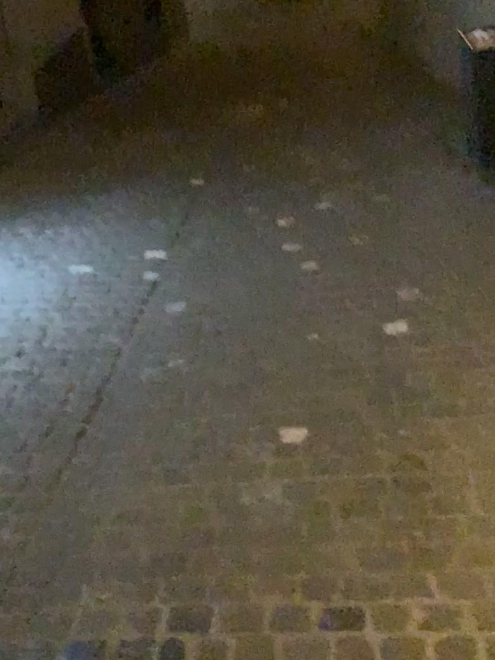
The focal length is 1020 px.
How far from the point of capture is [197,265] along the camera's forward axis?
15.4 ft

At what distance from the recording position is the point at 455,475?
9.02 feet

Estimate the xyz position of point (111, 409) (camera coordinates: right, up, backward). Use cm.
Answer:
(-45, -26, -342)

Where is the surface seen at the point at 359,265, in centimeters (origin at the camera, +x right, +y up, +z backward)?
(48, 28, -439)

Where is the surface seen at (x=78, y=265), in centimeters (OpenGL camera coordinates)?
(-81, 31, -486)

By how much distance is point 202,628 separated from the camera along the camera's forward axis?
2.30 m

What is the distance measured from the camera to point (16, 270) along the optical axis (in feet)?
15.9

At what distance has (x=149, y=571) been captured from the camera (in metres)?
2.53

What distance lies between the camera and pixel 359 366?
3468 mm

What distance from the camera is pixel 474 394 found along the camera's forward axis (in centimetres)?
316

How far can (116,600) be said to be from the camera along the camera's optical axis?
244cm

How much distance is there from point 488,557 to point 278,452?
77 cm

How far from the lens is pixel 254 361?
11.9ft
